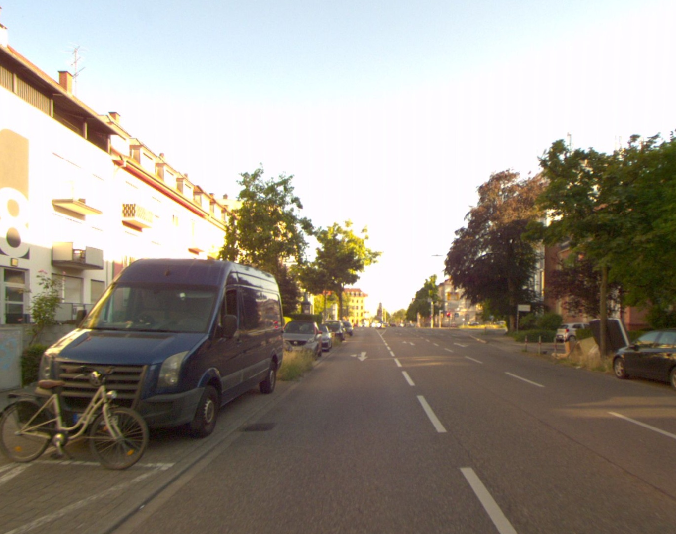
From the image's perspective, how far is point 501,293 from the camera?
46.6 m

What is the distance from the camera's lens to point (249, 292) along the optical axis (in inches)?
331

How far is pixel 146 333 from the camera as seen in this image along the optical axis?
6.32m

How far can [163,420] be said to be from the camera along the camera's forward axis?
17.2 ft

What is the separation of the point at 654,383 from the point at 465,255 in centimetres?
3905

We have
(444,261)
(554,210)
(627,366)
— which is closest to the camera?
(627,366)

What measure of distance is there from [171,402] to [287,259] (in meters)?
7.93

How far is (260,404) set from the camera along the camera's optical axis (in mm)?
8933

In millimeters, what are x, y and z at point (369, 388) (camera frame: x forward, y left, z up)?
(10954, -828, -3030)

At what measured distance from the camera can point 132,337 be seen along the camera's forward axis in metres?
6.18

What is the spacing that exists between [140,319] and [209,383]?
90.0 inches

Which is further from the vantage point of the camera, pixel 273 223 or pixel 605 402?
pixel 273 223

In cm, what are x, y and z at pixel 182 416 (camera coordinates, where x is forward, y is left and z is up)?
(538, 183, -179)

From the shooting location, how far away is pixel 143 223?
28488mm

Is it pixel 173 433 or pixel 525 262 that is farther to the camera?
pixel 525 262

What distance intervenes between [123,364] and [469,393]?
697cm

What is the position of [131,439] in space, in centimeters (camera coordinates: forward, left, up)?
(467, 211, -179)

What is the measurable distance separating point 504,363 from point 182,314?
1339cm

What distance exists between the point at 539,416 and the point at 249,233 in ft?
28.9

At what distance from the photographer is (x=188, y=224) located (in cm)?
3708

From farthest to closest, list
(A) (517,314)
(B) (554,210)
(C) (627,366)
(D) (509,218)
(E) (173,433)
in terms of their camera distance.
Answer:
(A) (517,314) → (D) (509,218) → (B) (554,210) → (C) (627,366) → (E) (173,433)

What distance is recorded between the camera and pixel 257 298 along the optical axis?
884 centimetres

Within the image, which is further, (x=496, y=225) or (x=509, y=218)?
(x=496, y=225)
